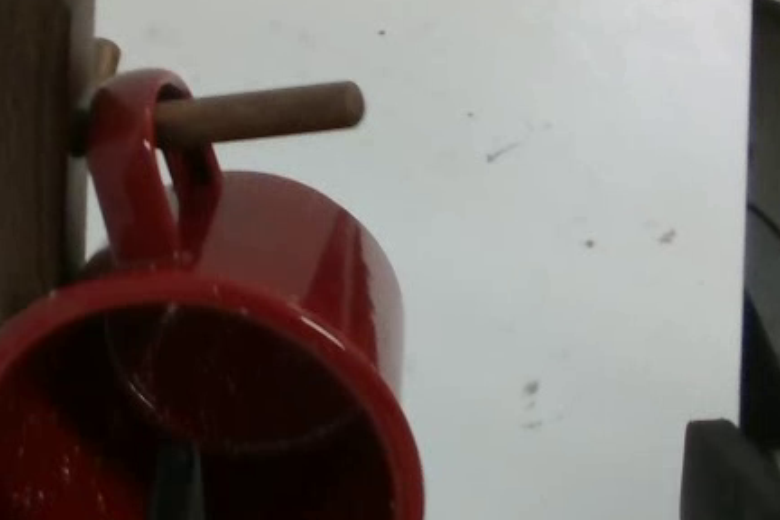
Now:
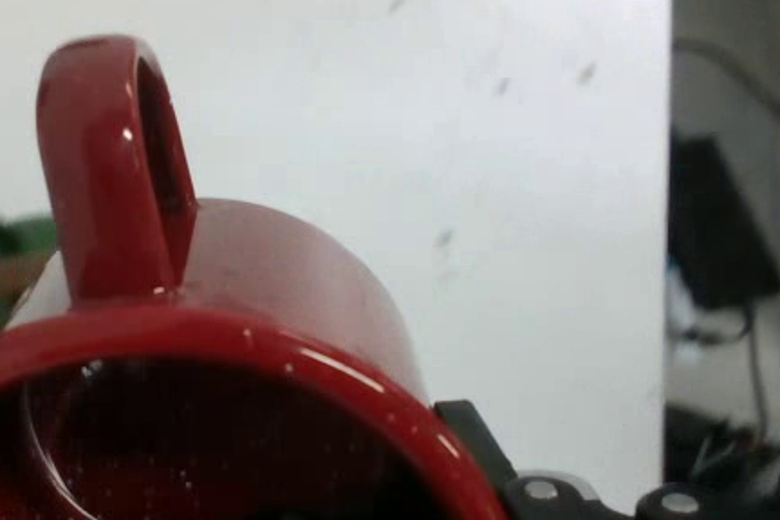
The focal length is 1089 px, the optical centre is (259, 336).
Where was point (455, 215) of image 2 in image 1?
[543, 363]
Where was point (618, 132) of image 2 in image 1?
[696, 296]
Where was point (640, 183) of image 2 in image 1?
[715, 346]
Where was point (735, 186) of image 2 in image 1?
[763, 334]
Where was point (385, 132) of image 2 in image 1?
[479, 278]
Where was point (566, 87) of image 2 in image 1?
[648, 249]
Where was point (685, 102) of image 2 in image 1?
hidden
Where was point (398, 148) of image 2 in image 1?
[490, 294]
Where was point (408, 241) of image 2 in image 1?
[498, 384]
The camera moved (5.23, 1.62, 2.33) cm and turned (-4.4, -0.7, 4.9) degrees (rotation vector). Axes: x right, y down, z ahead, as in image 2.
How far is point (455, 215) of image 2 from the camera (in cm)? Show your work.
Match in image 1: (543, 363)
Lens distortion: small
With the camera's turn undone = (543, 363) rotated by (4.4, 0.7, -4.9) degrees = (555, 254)
Shift in x = 555 - 455 = 100 px
Pixels from centre = 555 - 259 = 296 px
Depth = (focal length * move right - pixels from centre * move ahead) / shift = (1089 * 5.23 - 296 * 2.33) / 100 = (5695.47 - 689.68) / 100 = 5005.79 / 100 = 50.1 cm
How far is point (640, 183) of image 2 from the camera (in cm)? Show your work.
Match in image 1: (715, 346)
Lens distortion: small
With the camera's turn undone = (715, 346) rotated by (4.4, 0.7, -4.9) degrees = (728, 222)
Shift in x = 728 - 640 = 88 px
Pixels from centre = 728 - 259 = 469 px
Depth = (focal length * move right - pixels from centre * move ahead) / shift = (1089 * 5.23 - 469 * 2.33) / 88 = (5695.47 - 1092.77) / 88 = 4602.7 / 88 = 52.3 cm
